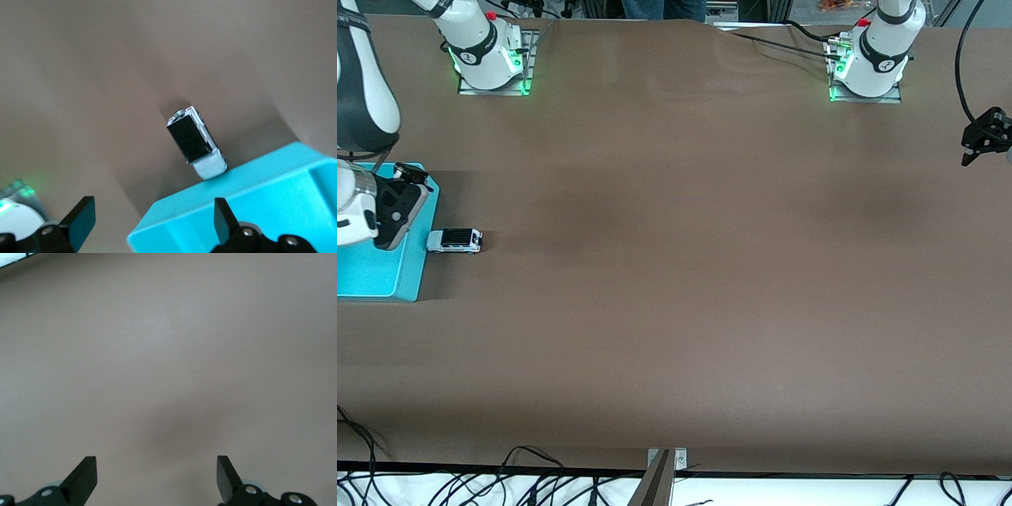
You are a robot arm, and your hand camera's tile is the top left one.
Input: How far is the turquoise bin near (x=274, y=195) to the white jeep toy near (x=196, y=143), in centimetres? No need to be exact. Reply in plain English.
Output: The Euclidean distance from the turquoise bin near (x=274, y=195) to the white jeep toy near (x=196, y=143) measures 16 centimetres.
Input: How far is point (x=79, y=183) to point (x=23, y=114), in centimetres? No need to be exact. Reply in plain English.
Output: The Euclidean distance from point (x=79, y=183) to point (x=23, y=114) measures 18 centimetres.
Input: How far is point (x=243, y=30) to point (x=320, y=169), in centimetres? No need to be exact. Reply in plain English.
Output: The Euclidean distance from point (x=243, y=30) to point (x=320, y=169) measures 22 centimetres.
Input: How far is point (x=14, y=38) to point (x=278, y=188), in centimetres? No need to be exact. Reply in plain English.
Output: The Euclidean distance from point (x=14, y=38) to point (x=278, y=188) measures 53 centimetres.
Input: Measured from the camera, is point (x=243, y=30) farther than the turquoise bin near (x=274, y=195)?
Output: no
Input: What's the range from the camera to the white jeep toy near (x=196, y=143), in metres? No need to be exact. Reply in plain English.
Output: The range from the camera to the white jeep toy near (x=196, y=143) is 0.30 metres.
